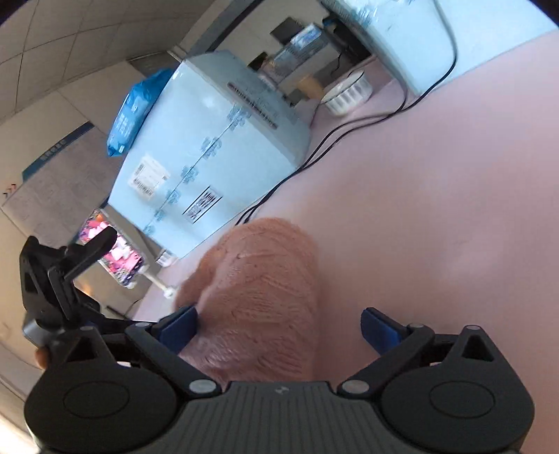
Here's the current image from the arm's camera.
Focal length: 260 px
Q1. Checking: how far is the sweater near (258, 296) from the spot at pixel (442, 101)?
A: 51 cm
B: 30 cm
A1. B

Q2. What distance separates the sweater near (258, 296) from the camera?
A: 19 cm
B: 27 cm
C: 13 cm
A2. C

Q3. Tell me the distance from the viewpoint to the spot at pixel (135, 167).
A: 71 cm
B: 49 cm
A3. B

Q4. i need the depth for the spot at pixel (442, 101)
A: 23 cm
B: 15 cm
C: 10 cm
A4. A

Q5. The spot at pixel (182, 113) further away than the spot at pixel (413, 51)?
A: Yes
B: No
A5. A

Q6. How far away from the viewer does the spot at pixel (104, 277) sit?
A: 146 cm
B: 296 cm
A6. A

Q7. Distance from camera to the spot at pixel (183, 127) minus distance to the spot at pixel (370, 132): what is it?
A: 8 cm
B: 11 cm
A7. A

